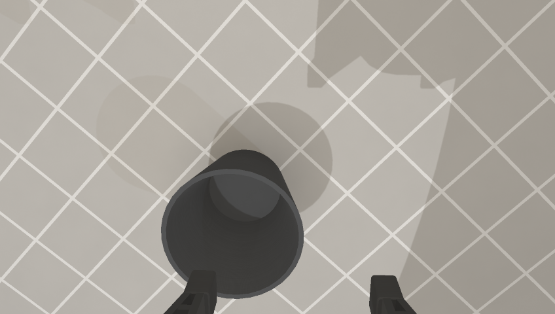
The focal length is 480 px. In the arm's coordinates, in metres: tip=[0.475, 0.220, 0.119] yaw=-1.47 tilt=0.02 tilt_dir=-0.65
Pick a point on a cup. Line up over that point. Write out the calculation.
Cup: at (235, 226)
Spot straight below the gripper: (292, 149)
Offset right in the picture ≈ -0.042 m
Offset up in the picture ≈ -0.058 m
Picture right, in the arm's axes = (cos(yaw), sin(yaw)) = (cos(-1.47), sin(-1.47)) = (0.101, -0.995)
Picture up, in the arm's axes = (-sin(yaw), cos(yaw)) = (0.995, 0.101)
Move = offset right × picture right + offset up × picture up = -0.042 × (0.101, -0.995) + (-0.058) × (0.995, 0.101) = (-0.062, 0.036) m
New position = tip + move = (0.475, 0.220) + (-0.062, 0.036) = (0.413, 0.256) m
Distance to move = √((-0.062)² + 0.036²) = 0.072 m
Lined up to begin with (within 0.02 m)? 0.072 ≥ 0.02, so no
